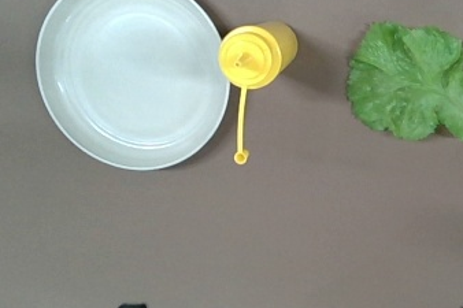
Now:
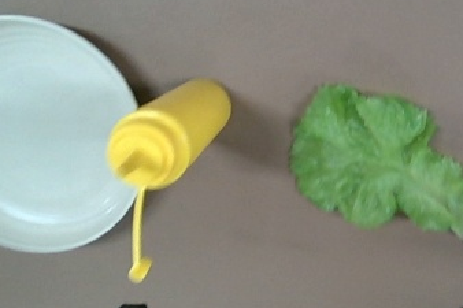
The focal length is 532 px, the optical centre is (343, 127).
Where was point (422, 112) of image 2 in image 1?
[458, 42]
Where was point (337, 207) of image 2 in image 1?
[387, 127]
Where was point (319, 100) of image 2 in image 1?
[372, 34]
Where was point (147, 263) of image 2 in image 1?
[246, 153]
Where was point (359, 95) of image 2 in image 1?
[405, 28]
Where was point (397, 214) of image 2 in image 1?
[439, 127]
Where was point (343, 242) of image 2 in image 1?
[392, 158]
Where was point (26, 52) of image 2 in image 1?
[131, 3]
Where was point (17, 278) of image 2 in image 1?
[119, 197]
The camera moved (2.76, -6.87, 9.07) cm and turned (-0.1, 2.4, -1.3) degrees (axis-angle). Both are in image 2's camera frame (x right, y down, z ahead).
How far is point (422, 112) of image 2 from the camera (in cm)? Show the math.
Same point in image 1: (458, 42)
Lens distortion: small
Without the rotation = (458, 42) rotated by (0.1, -2.4, 1.3) degrees = (437, 44)
Parallax in y = 44 − 112 = -68 px
Pixels from centre = 44 − 127 = -83 px
Depth = (focal length × move down − pixels from centre × move ahead) / parallax = (532 × (-6.87) − (-83) × 9.07) / (-68) = (-3654.84 − (-752.81)) / (-68) = -2902.03 / (-68) = 42.7 cm
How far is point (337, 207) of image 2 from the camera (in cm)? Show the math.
Same point in image 1: (387, 127)
Lens distortion: small
Without the rotation = (387, 127) rotated by (0.1, -2.4, 1.3) degrees = (365, 127)
Parallax in y = 127 − 207 = -80 px
Pixels from centre = 127 − 127 = 0 px
Depth = (focal length × move down − pixels from centre × move ahead) / parallax = (532 × (-6.87) − 0 × 9.07) / (-80) = (-3654.84 − 0) / (-80) = -3654.84 / (-80) = 45.7 cm
